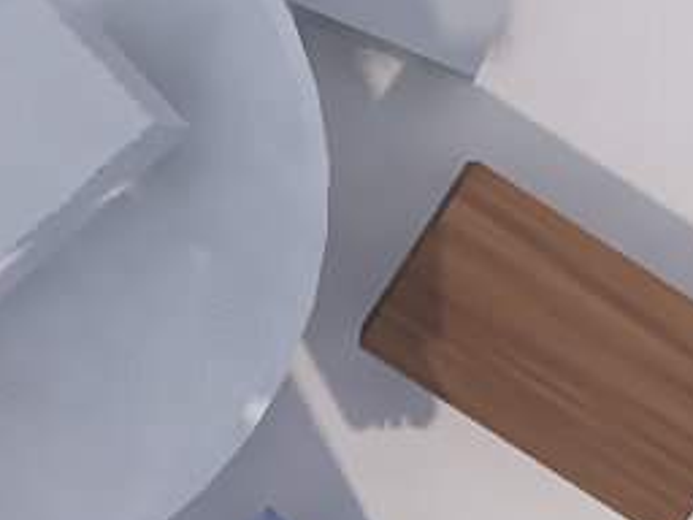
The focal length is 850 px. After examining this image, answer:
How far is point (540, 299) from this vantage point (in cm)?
14.9

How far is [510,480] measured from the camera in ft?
0.570

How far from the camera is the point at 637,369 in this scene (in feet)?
0.489

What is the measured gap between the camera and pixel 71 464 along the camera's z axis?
164 mm

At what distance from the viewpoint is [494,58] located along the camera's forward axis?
16.5 centimetres

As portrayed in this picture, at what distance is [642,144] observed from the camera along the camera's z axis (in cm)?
16.5
